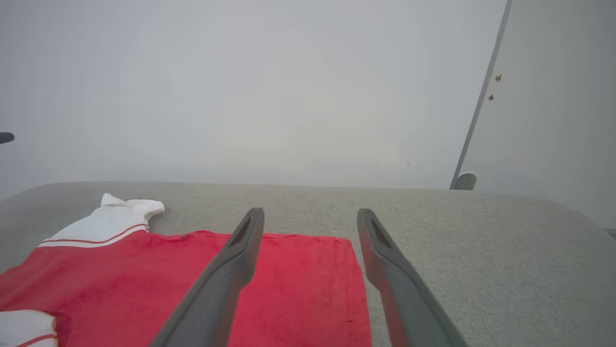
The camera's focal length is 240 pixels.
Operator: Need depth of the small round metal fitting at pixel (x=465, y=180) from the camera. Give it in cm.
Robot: 55.4 centimetres
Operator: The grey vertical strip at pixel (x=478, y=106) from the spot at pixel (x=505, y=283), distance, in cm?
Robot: 34.8 centimetres
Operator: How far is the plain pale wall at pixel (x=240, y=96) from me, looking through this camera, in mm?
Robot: 488 millimetres
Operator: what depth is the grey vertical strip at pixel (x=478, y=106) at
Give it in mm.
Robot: 452 millimetres
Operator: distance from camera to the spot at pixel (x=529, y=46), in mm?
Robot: 398 millimetres
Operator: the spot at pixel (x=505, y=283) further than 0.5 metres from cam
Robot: No
